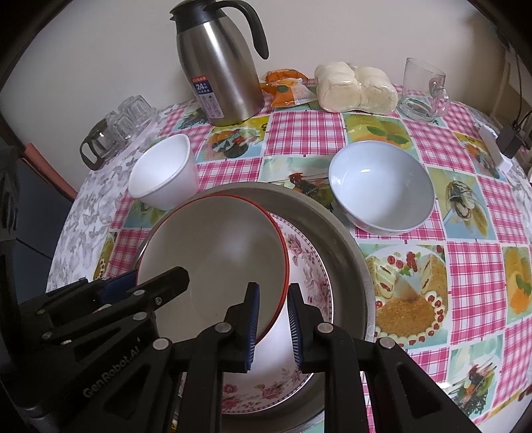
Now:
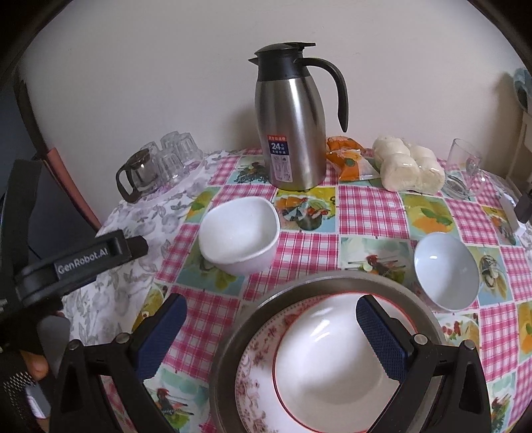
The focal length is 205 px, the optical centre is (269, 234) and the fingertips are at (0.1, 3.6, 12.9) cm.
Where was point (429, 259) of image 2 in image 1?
[360, 172]
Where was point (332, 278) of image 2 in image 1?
[218, 191]
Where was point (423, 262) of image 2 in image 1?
[352, 176]
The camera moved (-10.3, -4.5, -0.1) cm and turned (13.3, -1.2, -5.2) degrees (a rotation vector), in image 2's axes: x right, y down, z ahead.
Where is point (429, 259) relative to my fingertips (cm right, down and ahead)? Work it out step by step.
Same point in image 1: (360, 172)
Lens distortion: too large to triangulate
Depth ≈ 21.6 cm
Right of the camera ≈ 21.9 cm
Down from the camera ≈ 3.3 cm
Offset = (right, down, depth) - fingertips = (21.9, 3.3, 21.6) - (0.1, 3.6, 12.9) = (21.8, -0.3, 8.7) cm
Would the fingertips close on that exact spot? no
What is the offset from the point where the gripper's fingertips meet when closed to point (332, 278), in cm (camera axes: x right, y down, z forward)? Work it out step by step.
Same point in image 1: (218, 191)
Lens distortion: small
Without the rotation = (218, 191) rotated by (-13.3, 1.2, 5.2) degrees = (226, 235)
Disparity in x = 226 - 332 = -106 px
Pixels from centre = 226 - 269 = -43 px
Depth = (focal length × move right - pixels from centre × move ahead) / disparity = (205 × (-10.3) - (-43) × (-0.1)) / (-106) = (-2111.5 - 4.3) / (-106) = -2115.8 / (-106) = 20.0 cm
Right of the camera ≈ 6.5 cm
Down from the camera ≈ 4.5 cm
Offset = (right, down, depth) - fingertips = (6.5, 4.5, 20.0) - (0.1, 3.6, 12.9) = (6.4, 0.9, 7.1) cm
Would the fingertips close on that exact spot? no
